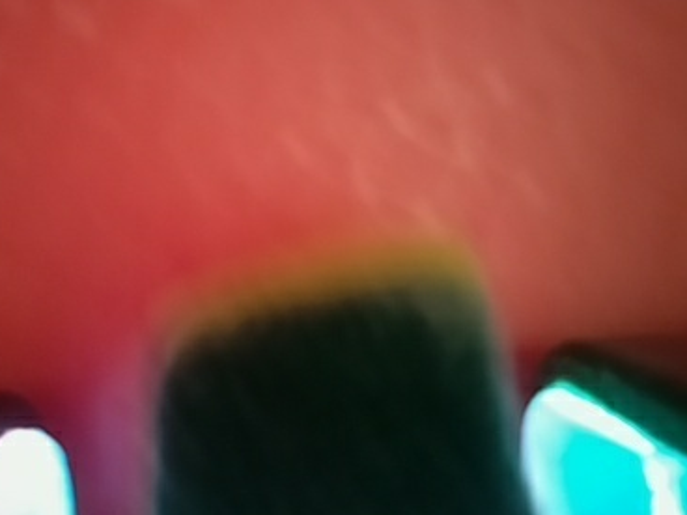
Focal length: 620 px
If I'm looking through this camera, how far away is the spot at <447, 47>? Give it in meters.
That's 0.073 m.
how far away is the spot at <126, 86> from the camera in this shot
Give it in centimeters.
The camera is 7.2 cm from the spot at <126, 86>.
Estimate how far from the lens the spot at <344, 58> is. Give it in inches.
Roughly 2.9 in from the viewpoint.
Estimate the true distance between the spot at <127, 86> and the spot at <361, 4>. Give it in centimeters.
3.0 cm or so.
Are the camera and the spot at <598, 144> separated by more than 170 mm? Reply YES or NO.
NO
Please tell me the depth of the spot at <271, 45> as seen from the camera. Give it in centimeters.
Looks like 7.2 cm.
